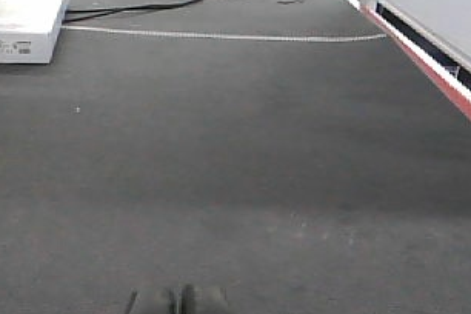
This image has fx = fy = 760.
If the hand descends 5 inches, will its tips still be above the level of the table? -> Yes
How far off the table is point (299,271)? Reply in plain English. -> Its height is 0.0 inches.
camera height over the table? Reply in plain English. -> It's 10.0 inches up.
